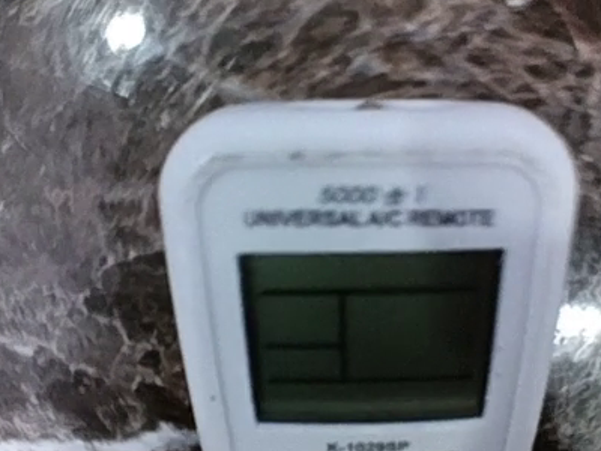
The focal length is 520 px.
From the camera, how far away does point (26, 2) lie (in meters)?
0.07

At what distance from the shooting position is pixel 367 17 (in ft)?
0.22

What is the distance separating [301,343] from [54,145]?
0.168 feet

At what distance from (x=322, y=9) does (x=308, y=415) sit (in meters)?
0.06

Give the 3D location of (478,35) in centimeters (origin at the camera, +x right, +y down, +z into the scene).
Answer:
(2.5, -2.7, 6.7)

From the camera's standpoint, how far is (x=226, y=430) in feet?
0.22

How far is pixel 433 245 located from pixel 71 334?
69mm

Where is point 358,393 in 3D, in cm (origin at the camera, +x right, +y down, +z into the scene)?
(0.7, 2.1, 6.3)

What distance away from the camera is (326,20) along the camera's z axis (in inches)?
2.70

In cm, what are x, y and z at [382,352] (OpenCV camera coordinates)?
(1.0, 1.6, 6.1)

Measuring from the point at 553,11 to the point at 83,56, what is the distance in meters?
0.07

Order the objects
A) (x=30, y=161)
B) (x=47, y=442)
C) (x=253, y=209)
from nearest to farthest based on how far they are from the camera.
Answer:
(x=253, y=209), (x=30, y=161), (x=47, y=442)

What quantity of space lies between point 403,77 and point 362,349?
38 mm

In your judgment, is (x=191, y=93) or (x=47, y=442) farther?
(x=47, y=442)

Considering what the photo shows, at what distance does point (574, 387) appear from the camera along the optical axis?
8.4cm

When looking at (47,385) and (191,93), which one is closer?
(191,93)

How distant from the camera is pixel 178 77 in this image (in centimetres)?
7.3

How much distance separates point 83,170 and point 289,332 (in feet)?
0.14

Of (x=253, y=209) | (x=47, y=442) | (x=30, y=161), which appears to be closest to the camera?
(x=253, y=209)

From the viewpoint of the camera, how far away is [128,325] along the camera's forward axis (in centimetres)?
8.7

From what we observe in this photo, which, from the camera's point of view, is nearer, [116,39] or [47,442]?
[116,39]

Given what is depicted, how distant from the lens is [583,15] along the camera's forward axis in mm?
64

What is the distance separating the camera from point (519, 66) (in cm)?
6.8
